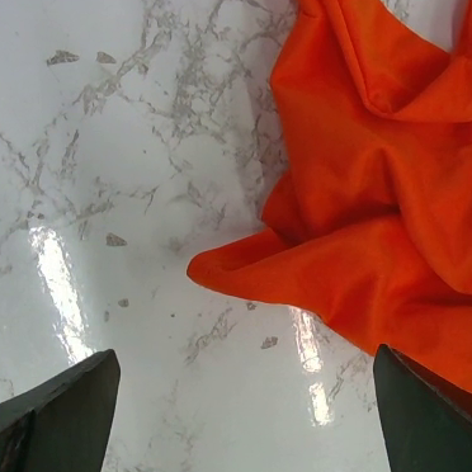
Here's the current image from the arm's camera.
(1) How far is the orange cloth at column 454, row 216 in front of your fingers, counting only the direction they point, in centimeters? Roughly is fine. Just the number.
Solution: 13
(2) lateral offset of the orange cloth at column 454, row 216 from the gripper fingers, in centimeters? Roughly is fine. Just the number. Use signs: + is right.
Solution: +11
